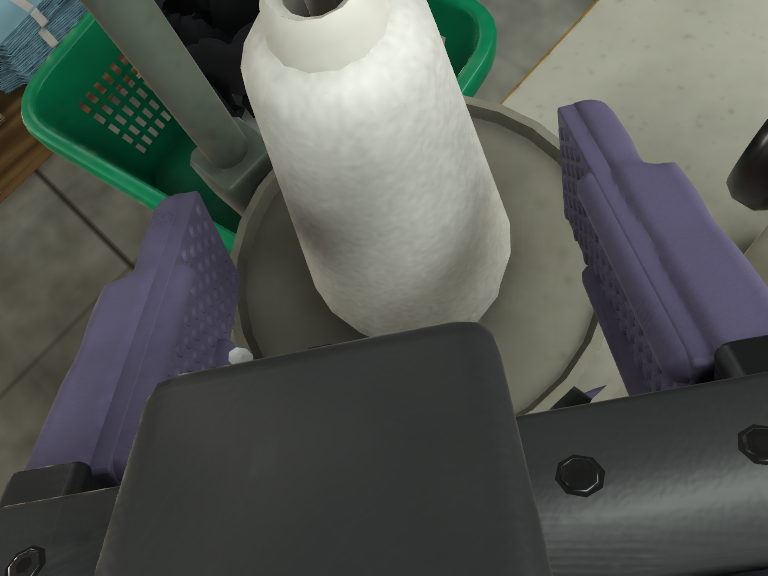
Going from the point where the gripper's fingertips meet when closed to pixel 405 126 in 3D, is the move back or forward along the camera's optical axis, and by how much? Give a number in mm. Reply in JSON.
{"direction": "back", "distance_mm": 36}

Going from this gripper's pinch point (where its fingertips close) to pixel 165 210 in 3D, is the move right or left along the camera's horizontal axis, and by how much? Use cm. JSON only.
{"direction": "left", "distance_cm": 4.8}

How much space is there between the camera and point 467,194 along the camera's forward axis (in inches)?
5.94

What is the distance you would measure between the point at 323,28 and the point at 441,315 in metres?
0.09

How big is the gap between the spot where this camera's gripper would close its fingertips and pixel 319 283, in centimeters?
4.1

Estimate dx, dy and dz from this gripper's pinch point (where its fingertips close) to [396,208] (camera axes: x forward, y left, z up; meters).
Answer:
(-0.019, -0.002, -0.004)

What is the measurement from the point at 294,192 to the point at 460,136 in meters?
0.04

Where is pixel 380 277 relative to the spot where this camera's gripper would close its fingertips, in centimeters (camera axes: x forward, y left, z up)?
(0.4, 0.1, -1.8)

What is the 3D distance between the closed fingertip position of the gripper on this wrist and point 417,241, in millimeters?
14

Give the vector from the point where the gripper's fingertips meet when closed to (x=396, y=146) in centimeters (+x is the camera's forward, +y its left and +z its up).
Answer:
(-3.4, -0.2, 0.5)

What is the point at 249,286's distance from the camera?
22.7 cm

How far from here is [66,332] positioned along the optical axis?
1.46 meters

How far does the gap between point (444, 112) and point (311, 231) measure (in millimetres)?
43

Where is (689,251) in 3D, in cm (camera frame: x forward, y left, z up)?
(10.0, -4.6, 0.5)

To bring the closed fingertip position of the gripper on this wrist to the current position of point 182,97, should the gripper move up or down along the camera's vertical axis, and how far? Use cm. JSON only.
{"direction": "up", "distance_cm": 3.8}

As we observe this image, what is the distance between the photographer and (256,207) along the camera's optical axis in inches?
9.17

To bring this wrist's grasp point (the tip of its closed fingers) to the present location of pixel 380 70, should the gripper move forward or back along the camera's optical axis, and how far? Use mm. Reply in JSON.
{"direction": "back", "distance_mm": 44}

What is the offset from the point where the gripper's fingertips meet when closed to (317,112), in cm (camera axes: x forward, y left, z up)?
(-4.2, 1.2, 1.0)

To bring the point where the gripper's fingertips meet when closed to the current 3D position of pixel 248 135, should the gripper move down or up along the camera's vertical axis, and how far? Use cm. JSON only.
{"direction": "up", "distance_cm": 3.6}

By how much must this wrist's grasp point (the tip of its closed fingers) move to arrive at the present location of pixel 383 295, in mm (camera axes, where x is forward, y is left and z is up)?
(13, 1, -22)
